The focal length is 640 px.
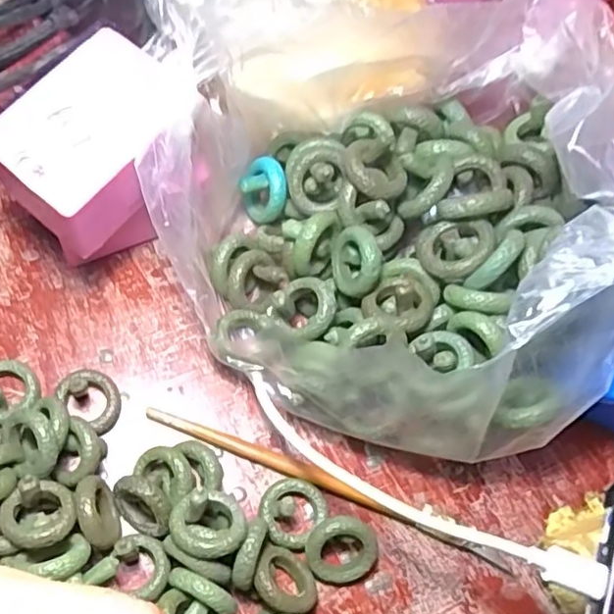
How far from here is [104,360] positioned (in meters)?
0.268

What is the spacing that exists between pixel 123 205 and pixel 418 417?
0.459 feet

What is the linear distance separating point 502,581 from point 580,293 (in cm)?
12.4

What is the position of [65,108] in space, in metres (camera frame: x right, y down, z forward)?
(-0.090, -0.071, 0.237)

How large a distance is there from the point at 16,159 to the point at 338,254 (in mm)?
130

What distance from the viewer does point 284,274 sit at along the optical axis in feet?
0.898

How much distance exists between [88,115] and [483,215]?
0.153 metres

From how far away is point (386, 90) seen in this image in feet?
0.994

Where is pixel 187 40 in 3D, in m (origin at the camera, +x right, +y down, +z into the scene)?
(-0.043, -0.088, 0.232)

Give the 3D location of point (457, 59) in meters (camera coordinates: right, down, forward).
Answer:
(0.057, -0.097, 0.293)

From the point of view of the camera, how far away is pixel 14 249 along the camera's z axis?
0.282m

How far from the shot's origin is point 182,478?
233 mm

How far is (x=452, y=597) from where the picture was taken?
9.91 inches

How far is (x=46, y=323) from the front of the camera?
0.270 metres

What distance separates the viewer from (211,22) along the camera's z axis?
237 mm

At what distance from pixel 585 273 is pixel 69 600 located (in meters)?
0.175

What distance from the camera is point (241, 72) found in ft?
0.834
